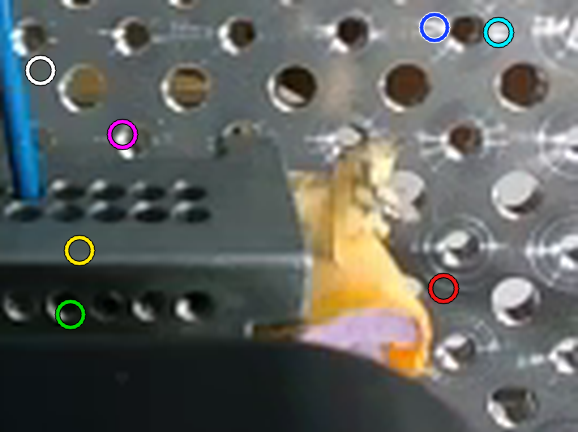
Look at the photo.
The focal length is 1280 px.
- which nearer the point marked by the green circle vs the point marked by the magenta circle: The point marked by the green circle.
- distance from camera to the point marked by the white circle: 9.5 inches.
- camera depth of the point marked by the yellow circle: 4.3 inches.
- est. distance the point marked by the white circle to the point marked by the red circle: 3.4 inches.
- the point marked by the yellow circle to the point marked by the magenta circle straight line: 5.3 inches.
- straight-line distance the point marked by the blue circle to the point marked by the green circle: 5.6 inches.
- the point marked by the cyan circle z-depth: 9.4 inches.
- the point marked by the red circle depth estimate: 9.9 inches.
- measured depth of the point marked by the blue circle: 9.4 inches.
